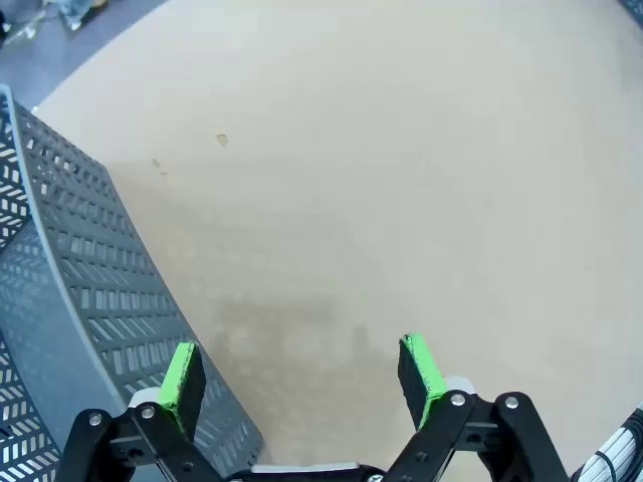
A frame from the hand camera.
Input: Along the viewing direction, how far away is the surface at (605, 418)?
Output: 21.4cm.
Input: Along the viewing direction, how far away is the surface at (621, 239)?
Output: 23.0cm.
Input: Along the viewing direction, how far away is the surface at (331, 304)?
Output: 24.3cm.
